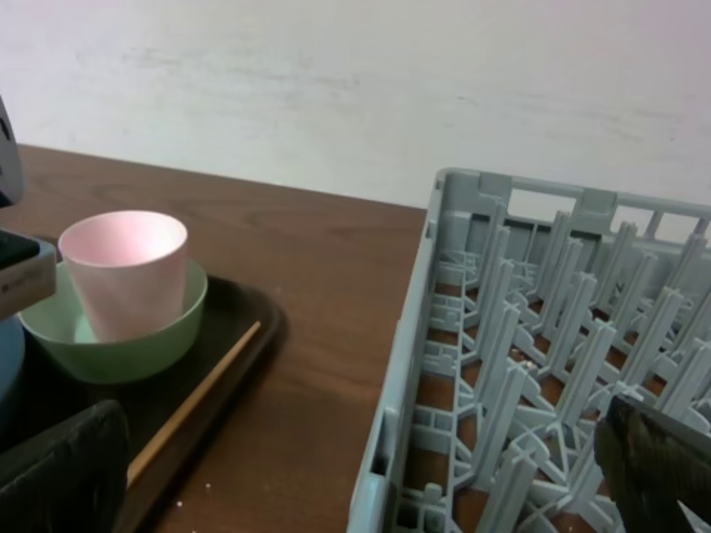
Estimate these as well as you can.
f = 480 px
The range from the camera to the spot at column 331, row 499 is 0.260 m.
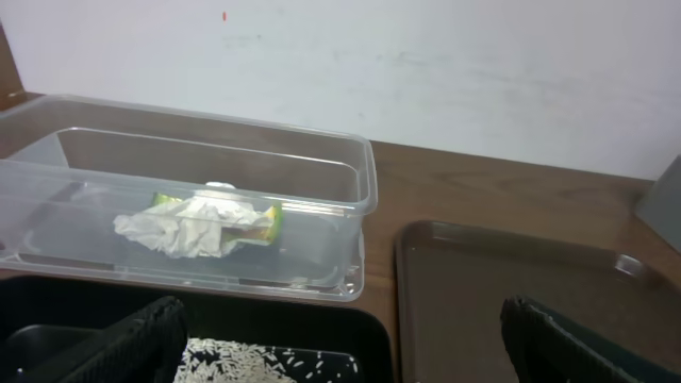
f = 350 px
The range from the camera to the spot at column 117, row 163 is 0.369 m.
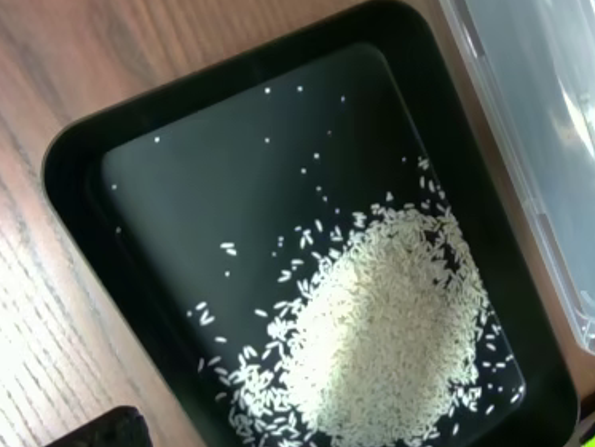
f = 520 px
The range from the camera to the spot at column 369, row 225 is 0.288 m.
